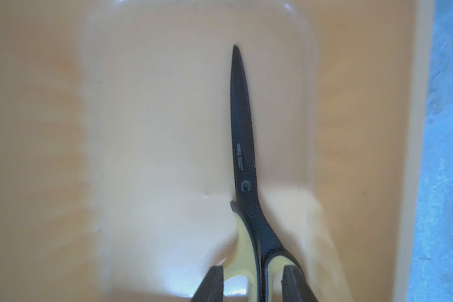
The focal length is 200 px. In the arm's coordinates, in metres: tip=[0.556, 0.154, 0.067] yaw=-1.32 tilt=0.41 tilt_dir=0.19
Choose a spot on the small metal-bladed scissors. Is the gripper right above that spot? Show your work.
Small metal-bladed scissors: pixel (258, 259)
Going straight down, the gripper lands at: (253, 240)
Gap right in the picture ≈ 0.003 m
Gap up in the picture ≈ -0.011 m
Picture right, in the arm's axes = (cos(yaw), sin(yaw)) = (cos(-1.32), sin(-1.32)) = (0.248, -0.969)
Picture up, in the arm's axes = (-sin(yaw), cos(yaw)) = (0.969, 0.248)
Move = gap right × picture right + gap up × picture up = 0.003 × (0.248, -0.969) + (-0.011) × (0.969, 0.248) = (-0.010, -0.006) m
New position = tip + move = (0.556, 0.154) + (-0.010, -0.006) = (0.546, 0.148) m
Distance to move = √((-0.010)² + (-0.006)²) = 0.012 m
Lined up (within 0.02 m)? 0.012 < 0.02, so yes
